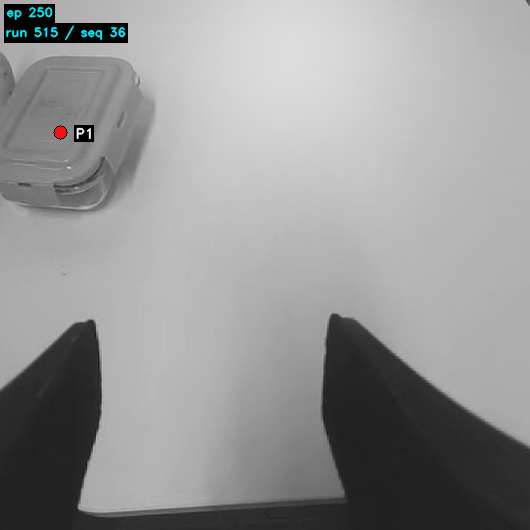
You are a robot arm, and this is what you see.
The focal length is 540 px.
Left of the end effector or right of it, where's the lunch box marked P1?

left

